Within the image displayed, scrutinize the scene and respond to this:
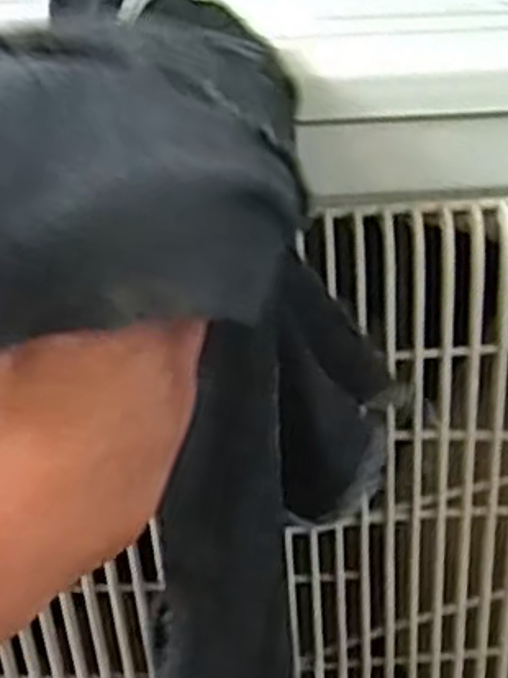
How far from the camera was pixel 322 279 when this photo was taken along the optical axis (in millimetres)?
367

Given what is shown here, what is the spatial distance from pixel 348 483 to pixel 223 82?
15.0 cm

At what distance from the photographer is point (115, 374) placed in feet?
0.95

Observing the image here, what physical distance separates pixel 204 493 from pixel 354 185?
12.4 cm

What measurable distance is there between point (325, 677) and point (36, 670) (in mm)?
134

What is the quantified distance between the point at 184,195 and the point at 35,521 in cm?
10.0

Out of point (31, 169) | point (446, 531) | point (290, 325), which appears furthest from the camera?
point (446, 531)

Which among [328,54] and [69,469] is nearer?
[69,469]

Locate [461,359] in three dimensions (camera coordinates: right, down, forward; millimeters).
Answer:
(80, 8, 383)

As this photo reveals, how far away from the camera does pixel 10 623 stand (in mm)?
287

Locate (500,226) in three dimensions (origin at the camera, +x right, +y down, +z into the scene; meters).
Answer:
(0.092, -0.041, 0.373)

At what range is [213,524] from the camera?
0.36 m

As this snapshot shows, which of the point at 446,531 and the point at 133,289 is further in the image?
the point at 446,531

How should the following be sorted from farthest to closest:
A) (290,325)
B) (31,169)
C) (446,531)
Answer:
(446,531) → (290,325) → (31,169)

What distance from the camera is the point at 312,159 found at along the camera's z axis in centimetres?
36.4

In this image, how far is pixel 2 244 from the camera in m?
0.27

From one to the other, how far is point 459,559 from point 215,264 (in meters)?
0.21

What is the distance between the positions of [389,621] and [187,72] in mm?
259

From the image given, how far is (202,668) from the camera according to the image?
36.4cm

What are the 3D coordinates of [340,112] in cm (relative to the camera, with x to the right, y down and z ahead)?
(3.1, -7.9, 35.8)

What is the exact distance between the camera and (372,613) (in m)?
0.44

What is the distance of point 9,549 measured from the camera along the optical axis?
0.922 ft
